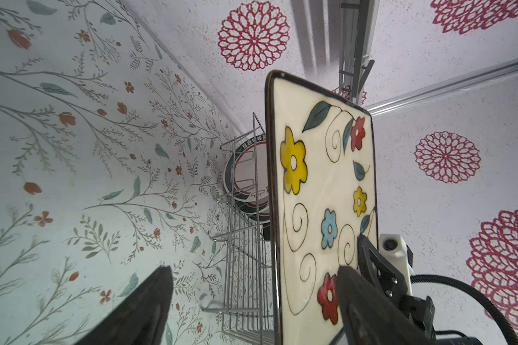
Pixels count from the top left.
Q: Is the plate seen at (324,201) on the left or right of the gripper as seen in the photo?
A: right
Q: Ignoring left-right and up-down, how far ahead of the fingers along the tool axis is the plate seen at (324,201) in mm? Number only.
A: 93
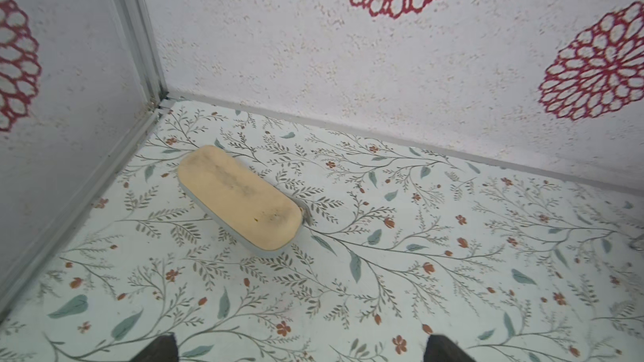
Q: Is the tan oblong block on the left or right of the gripper as seen in the photo?
A: left
Q: Ignoring left-right and up-down, how far ahead of the fingers along the tool axis is the tan oblong block in mm? Number only.
A: 228
